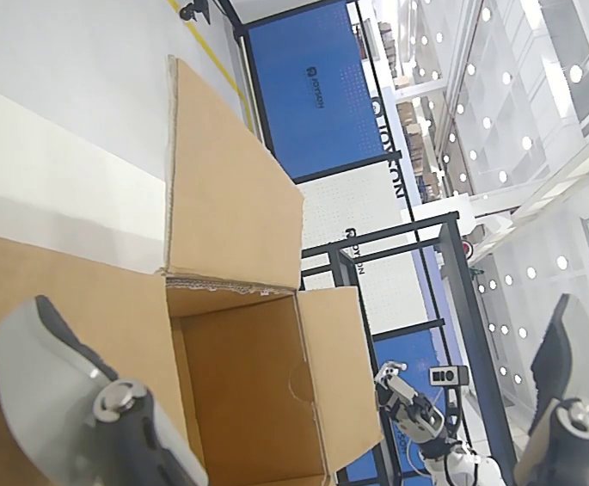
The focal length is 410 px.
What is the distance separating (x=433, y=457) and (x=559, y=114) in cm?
523.8

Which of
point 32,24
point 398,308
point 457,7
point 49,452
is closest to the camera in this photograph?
point 49,452

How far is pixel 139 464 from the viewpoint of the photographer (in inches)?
2.91

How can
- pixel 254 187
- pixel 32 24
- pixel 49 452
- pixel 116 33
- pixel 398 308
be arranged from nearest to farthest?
pixel 49 452 → pixel 254 187 → pixel 32 24 → pixel 116 33 → pixel 398 308

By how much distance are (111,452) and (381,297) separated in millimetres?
3071

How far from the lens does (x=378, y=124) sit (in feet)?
10.76

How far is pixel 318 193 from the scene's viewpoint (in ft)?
11.01

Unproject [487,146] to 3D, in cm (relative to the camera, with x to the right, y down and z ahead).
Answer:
(262.3, -133.2, 541.7)

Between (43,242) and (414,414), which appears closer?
(43,242)

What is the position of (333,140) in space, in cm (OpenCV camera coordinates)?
(31.1, -81.5, 336.4)

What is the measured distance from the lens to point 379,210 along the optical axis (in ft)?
10.50

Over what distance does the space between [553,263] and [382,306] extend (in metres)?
3.69

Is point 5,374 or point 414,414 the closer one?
point 5,374

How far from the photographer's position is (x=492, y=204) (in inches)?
205.49

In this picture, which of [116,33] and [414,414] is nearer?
[414,414]

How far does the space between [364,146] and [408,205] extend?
23.07 inches

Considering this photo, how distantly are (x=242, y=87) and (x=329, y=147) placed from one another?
83.5cm

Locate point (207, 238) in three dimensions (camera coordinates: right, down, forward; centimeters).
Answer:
(-5.1, -0.2, 25.5)

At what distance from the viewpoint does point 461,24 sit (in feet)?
15.84

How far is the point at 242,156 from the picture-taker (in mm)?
307

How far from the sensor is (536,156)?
503.2 centimetres

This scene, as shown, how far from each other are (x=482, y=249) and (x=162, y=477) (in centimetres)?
649.0

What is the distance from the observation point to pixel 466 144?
5485 millimetres
